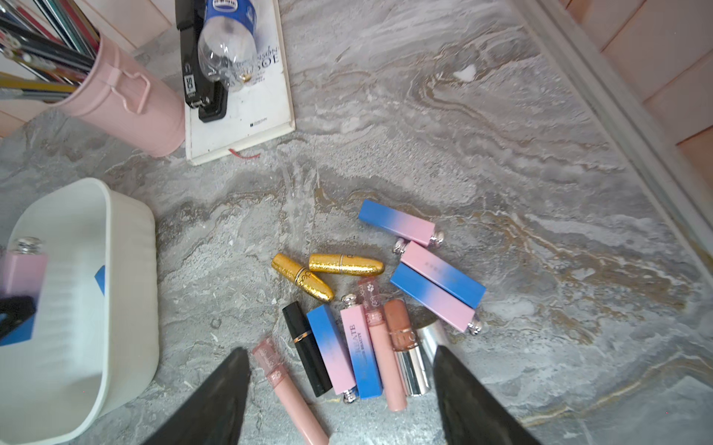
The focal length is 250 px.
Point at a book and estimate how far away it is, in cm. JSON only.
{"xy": [258, 118], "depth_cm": 30.8}
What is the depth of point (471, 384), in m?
0.072
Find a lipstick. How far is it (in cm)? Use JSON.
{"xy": [305, 280], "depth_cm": 25.0}
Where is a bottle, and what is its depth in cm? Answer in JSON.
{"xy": [226, 40], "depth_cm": 27.6}
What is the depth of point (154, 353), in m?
0.280
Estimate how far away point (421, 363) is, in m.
0.211
